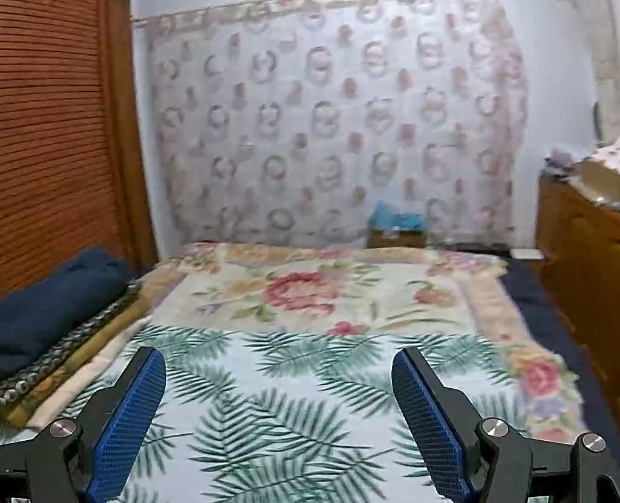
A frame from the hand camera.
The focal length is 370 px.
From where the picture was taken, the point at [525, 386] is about 0.69m away.
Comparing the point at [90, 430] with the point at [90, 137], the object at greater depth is the point at [90, 137].
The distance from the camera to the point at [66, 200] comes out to 0.99m.
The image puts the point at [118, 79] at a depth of 1.19m.
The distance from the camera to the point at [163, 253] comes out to 2.45m.
